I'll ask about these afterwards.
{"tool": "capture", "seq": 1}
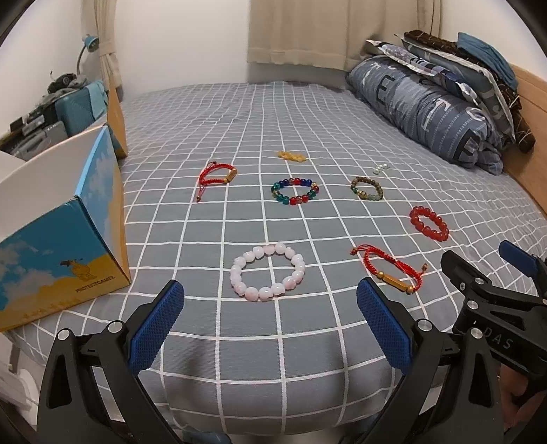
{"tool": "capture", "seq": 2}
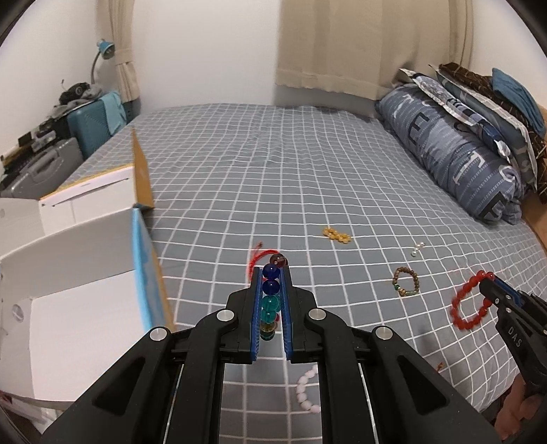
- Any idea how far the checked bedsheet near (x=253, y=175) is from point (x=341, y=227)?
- ~28.1 cm
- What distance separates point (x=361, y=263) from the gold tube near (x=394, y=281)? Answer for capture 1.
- ~4.2 cm
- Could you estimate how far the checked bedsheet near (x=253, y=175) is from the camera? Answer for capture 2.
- ~58.2 cm
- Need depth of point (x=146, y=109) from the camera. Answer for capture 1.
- ~81.0 cm
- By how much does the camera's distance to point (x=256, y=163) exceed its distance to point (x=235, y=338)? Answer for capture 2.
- ~57.7 cm
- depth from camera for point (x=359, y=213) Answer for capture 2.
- ~47.2 cm
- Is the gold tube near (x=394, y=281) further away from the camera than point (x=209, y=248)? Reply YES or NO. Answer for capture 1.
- NO
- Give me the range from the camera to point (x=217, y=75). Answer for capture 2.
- ~94.6 cm
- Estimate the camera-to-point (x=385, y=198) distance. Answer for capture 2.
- ~54.0 cm
